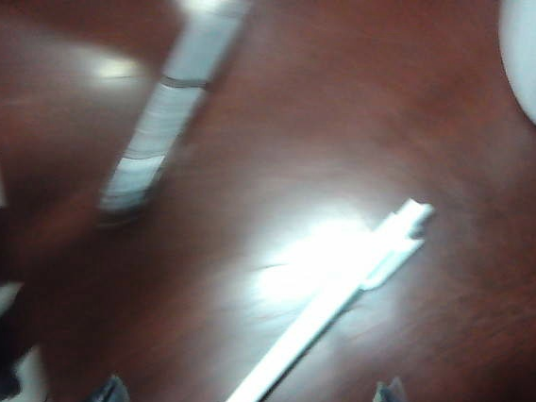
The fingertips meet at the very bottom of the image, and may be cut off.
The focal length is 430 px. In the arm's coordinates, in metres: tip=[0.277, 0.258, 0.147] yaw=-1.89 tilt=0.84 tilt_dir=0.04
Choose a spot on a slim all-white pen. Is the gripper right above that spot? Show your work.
Slim all-white pen: pixel (309, 326)
Going straight down, the gripper lands at: (352, 359)
Error right in the picture: about -0.019 m
Error up in the picture: about 0.013 m
Picture right, in the arm's axes = (cos(yaw), sin(yaw)) = (cos(-1.89), sin(-1.89)) = (-0.314, -0.949)
Picture up, in the arm's axes = (-sin(yaw), cos(yaw)) = (0.949, -0.314)
Move = error right * picture right + error up * picture up = -0.019 * (-0.314, -0.949) + 0.013 * (0.949, -0.314) = (0.018, 0.014) m
Goal = tip + move = (0.277, 0.258) + (0.018, 0.014) = (0.295, 0.272) m
Length of the move = sqrt(0.018^2 + 0.014^2) = 0.023 m
Lined up (within 0.02 m)? 0.023 >= 0.02, so no
